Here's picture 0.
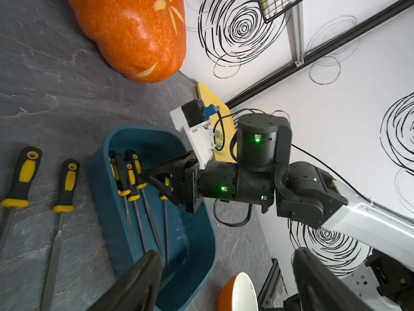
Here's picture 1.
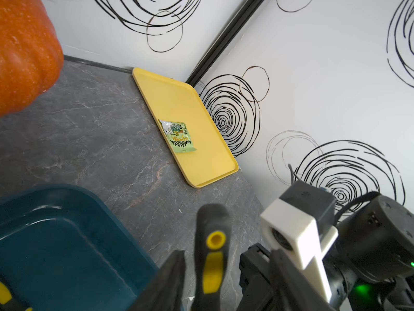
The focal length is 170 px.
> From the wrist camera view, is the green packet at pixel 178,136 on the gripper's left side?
yes
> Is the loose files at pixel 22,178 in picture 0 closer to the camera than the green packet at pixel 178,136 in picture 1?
yes
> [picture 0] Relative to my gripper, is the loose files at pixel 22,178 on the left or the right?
left
